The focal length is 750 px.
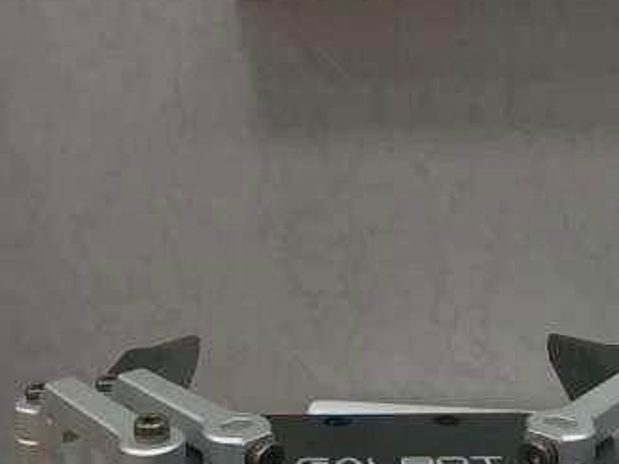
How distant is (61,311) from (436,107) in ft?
1.315

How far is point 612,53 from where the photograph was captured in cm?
59.5

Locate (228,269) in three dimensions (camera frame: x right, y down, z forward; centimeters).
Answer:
(-7.4, 3.4, 68.7)

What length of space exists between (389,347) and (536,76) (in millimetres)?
269

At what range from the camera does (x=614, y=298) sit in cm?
63.2

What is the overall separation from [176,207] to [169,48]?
0.143 m

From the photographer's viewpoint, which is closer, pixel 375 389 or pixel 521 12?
pixel 521 12

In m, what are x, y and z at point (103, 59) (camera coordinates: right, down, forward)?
(-0.187, -0.157, 0.671)

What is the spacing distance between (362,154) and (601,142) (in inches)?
7.92

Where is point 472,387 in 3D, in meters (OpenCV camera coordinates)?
(0.145, 0.138, 0.668)

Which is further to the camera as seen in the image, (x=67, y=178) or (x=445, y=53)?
(x=67, y=178)

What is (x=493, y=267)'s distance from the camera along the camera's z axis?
0.645m

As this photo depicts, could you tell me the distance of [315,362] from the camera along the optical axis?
0.689 metres

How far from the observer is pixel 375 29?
24.58 inches

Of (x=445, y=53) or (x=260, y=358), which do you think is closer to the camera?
(x=445, y=53)

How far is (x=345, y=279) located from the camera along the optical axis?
670mm

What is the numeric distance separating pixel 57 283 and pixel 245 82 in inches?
10.40

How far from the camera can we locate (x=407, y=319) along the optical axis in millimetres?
666

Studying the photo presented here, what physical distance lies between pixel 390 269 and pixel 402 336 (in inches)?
2.41

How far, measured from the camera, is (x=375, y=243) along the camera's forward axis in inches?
25.93

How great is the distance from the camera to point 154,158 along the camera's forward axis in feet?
2.229
